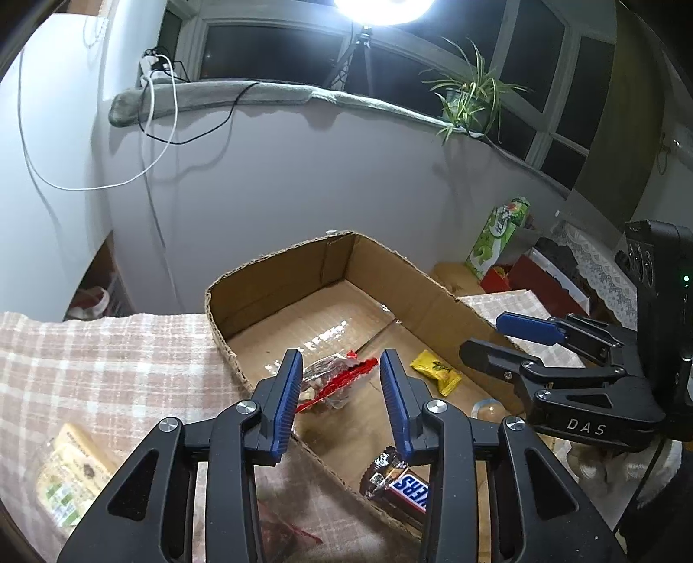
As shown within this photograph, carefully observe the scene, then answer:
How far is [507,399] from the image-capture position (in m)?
0.20

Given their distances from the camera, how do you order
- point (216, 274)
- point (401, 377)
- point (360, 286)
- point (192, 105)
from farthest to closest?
point (216, 274)
point (192, 105)
point (360, 286)
point (401, 377)

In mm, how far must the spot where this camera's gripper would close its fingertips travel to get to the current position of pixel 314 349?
89

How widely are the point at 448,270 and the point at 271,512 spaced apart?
857 millimetres

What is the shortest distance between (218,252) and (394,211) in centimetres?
45.8

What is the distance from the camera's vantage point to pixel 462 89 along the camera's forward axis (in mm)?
466

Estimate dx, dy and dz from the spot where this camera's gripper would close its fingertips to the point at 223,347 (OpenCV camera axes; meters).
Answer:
(-0.070, 0.000, 0.014)

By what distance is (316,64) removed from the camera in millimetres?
574

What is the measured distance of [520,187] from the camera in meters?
0.71

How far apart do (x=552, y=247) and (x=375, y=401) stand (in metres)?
1.07

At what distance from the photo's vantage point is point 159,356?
0.17m

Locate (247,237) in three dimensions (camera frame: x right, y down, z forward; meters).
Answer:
(-0.224, -0.121, 0.595)

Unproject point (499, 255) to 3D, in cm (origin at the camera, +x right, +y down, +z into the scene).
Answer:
(50.9, -10.5, 75.2)

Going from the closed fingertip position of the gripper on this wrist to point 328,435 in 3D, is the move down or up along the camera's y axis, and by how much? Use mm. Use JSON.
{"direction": "down", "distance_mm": 67}

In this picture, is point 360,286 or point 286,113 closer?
point 360,286

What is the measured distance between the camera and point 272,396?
0.08 metres

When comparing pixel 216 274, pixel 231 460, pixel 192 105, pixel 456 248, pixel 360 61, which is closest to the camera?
pixel 231 460

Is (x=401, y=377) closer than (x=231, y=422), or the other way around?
(x=231, y=422)

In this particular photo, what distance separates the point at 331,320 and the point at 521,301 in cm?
31.6

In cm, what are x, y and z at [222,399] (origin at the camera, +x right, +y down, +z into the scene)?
(-8.7, 8.1, 16.8)

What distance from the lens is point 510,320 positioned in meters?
0.17

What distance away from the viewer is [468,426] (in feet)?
0.21

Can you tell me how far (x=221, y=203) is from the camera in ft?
1.71

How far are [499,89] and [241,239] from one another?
2.500 feet

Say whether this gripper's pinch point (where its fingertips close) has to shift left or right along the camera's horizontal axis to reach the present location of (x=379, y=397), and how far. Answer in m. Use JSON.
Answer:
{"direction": "right", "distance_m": 0.030}

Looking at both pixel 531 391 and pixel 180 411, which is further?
pixel 180 411

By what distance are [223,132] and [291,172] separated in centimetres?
17.0
